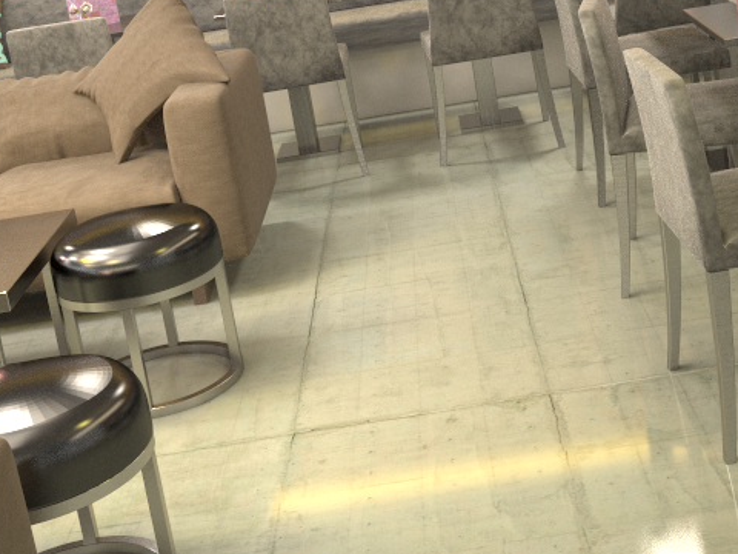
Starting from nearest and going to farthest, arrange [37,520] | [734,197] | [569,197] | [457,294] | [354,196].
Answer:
[37,520], [734,197], [457,294], [569,197], [354,196]

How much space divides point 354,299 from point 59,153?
116cm

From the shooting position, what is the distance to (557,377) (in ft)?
10.5

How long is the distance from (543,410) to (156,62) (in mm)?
1770

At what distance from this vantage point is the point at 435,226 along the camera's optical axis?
14.5 ft

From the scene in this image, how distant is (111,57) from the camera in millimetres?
4260

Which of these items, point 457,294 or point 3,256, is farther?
point 457,294

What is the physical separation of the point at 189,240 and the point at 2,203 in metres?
0.95

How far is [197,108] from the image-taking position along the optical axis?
3883 mm

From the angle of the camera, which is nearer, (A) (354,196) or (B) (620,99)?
(B) (620,99)

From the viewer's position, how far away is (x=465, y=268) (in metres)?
4.01

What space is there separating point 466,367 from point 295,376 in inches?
17.3

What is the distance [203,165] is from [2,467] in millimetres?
2187

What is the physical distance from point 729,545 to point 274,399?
1.27 meters

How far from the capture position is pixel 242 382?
11.5ft

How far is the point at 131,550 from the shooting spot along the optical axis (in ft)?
9.19

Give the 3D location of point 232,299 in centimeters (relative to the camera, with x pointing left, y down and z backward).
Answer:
(40, 6, -411)

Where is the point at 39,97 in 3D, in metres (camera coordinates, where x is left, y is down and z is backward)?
(1.07, -0.58, -4.41)

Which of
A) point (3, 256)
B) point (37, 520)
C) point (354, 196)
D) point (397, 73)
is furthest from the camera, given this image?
point (397, 73)

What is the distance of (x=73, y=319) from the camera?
3.53 m

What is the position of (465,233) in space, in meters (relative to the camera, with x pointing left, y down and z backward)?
(-0.30, -0.14, -4.32)

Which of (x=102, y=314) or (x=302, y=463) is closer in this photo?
(x=302, y=463)

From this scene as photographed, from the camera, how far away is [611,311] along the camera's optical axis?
11.6 feet
